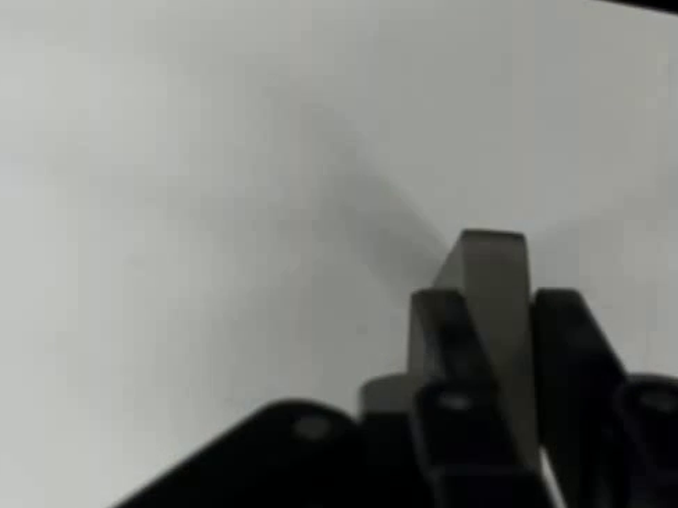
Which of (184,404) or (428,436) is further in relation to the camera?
(184,404)

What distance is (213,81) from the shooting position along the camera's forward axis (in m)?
0.211

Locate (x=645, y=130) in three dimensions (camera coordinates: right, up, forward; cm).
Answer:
(6.4, 2.6, 21.7)

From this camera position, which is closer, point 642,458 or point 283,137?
point 642,458

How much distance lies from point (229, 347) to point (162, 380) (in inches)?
0.54

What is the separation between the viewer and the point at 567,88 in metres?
0.219

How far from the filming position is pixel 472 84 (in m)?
0.217

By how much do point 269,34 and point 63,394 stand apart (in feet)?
0.284

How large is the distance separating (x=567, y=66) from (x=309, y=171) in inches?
2.44

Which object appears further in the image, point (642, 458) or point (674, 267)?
point (674, 267)

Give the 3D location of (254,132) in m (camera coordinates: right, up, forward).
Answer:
(-0.017, 0.025, 0.207)

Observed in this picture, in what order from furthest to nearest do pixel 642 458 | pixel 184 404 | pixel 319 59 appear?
pixel 319 59, pixel 184 404, pixel 642 458

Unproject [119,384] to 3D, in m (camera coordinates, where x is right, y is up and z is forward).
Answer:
(-0.040, -0.024, 0.185)

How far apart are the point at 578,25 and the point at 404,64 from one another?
0.041 meters

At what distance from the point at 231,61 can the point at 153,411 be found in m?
0.075

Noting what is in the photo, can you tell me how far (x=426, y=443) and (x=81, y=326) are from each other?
9.2 cm

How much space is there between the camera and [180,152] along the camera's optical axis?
8.04 inches

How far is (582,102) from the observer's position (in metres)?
0.218

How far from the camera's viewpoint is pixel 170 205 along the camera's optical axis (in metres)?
0.200

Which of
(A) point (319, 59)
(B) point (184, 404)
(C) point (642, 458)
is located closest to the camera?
(C) point (642, 458)

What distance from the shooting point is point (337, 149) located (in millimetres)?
208

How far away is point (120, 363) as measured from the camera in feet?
0.613

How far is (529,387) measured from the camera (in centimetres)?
16.0
